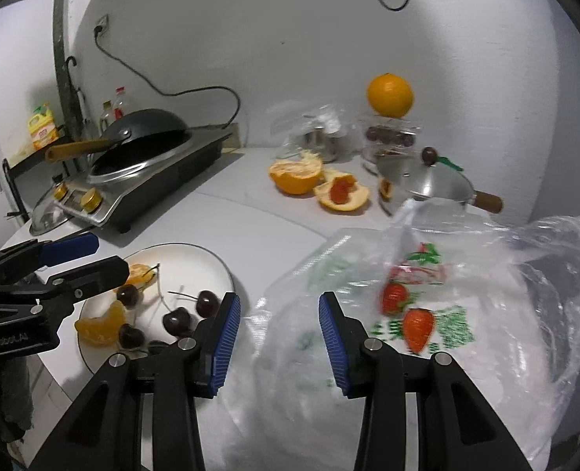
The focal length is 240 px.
Query: Tell me how far it is between point (431, 131) and point (153, 330). In mm, please.
Result: It comes to 688 millimeters.
Query: please estimate depth for point (431, 131)
In mm, please.
Result: I'd say 500 millimeters.
Query: please estimate depth for point (457, 325)
In mm, please.
Result: Around 196 millimeters.
Query: Between point (120, 290) and point (89, 176), what's closest to the camera?
Result: Point (120, 290) is closer.
Query: how far apart point (292, 278) and point (120, 290)
In mm, please.
Result: Just about 190 millimeters.
Query: Report the depth value at point (153, 330). In mm, please.
Result: 201 millimeters or so.
